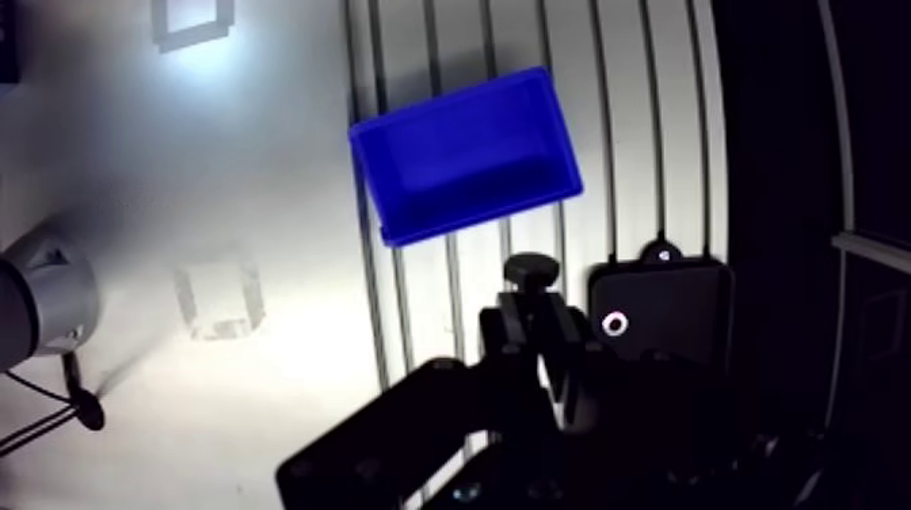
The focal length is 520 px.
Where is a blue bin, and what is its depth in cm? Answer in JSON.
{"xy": [467, 160], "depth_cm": 45.9}
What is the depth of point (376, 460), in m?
0.10
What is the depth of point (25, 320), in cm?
39.6
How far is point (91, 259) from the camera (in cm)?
49.4
